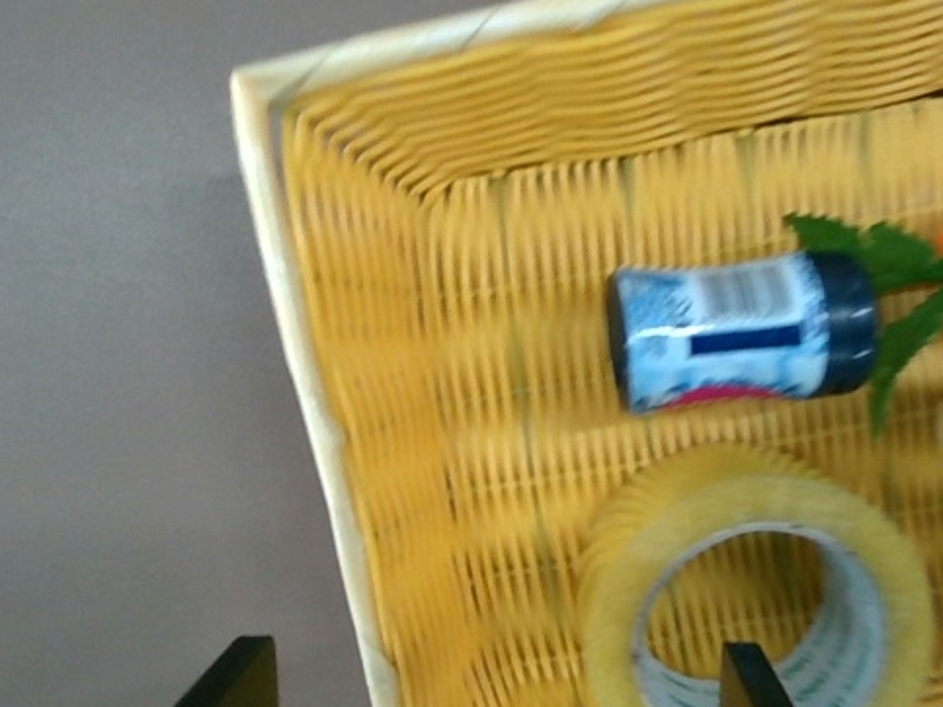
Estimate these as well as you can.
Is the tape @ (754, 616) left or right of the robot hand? Easy: right.
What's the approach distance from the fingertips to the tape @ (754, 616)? 11.2 cm or so.
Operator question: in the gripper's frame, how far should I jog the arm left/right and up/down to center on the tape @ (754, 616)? The gripper should go 8.6 cm to the right and 4.0 cm down.
